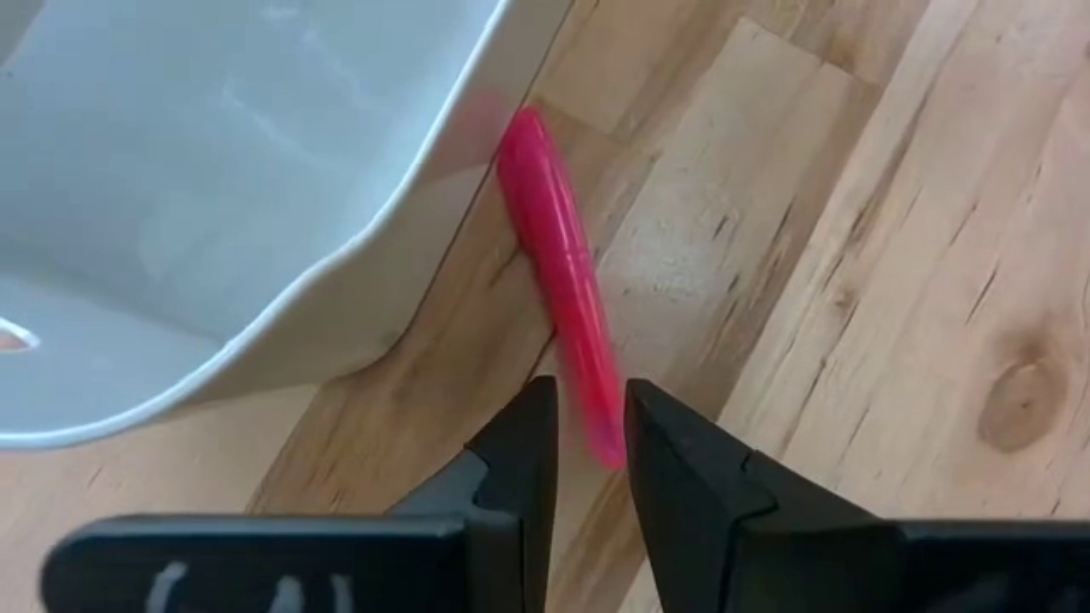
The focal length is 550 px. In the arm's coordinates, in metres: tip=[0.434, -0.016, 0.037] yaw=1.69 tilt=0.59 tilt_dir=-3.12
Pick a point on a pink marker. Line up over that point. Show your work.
Pink marker: pixel (562, 280)
Spot straight below the gripper: (587, 413)
Gap right in the picture ≈ -0.005 m
Gap up in the picture ≈ 0.031 m
Picture right, in the arm's axes = (cos(yaw), sin(yaw)) = (cos(1.69), sin(1.69)) = (-0.119, 0.993)
Picture up, in the arm's axes = (-sin(yaw), cos(yaw)) = (-0.993, -0.119)
Move = gap right * picture right + gap up * picture up = -0.005 * (-0.119, 0.993) + 0.031 * (-0.993, -0.119) = (-0.030, -0.009) m
New position = tip + move = (0.434, -0.016) + (-0.030, -0.009) = (0.404, -0.025) m
Distance to move = sqrt((-0.030)^2 + (-0.009)^2) = 0.031 m
Lined up already (within 0.02 m)? 0.031 >= 0.02, so no
